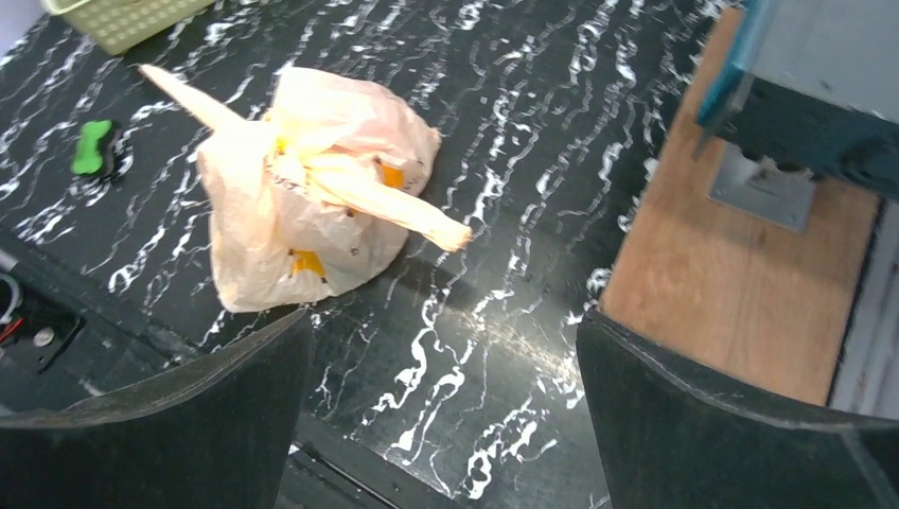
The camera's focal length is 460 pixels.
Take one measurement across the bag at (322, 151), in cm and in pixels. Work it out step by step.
Actual size ≈ 21.3 cm
Endpoints: (206, 191), (419, 118)
Size in the image = √((419 - 206)² + (191 - 118)²) = 225 px
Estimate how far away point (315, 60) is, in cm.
60.4
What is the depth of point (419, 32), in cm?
60.8
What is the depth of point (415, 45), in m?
0.602
